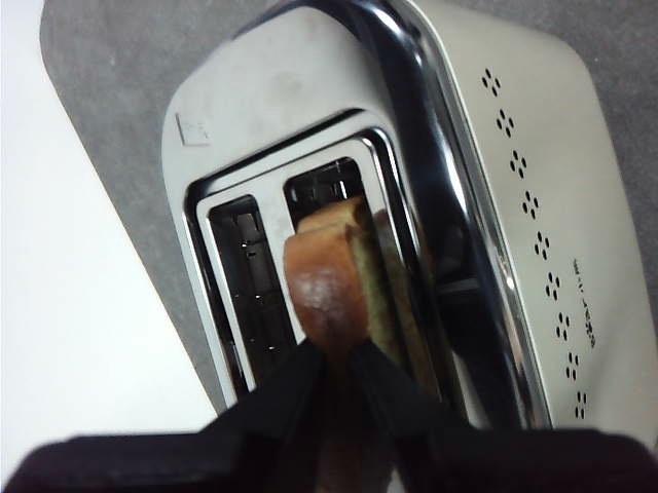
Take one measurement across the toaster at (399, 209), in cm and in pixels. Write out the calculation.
Actual span: about 24.0 cm
Edges: (166, 187), (634, 232)
Span in pixels = sqrt((634 - 166)^2 + (232 - 187)^2) = 470 px
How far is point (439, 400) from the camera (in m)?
0.088
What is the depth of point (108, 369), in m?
0.577
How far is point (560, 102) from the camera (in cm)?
19.9
